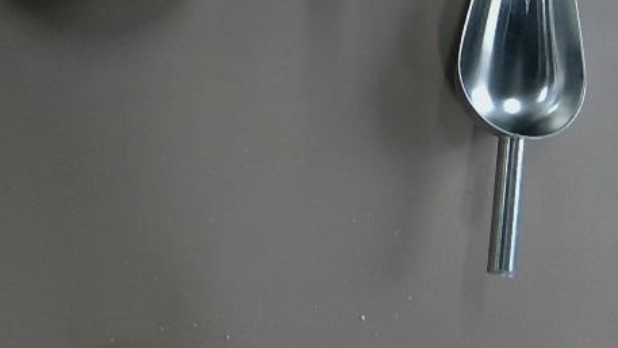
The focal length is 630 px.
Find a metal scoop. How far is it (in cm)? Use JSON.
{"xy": [519, 52], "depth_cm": 46.3}
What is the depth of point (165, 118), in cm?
43.2
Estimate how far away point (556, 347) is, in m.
0.487
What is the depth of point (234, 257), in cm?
44.0
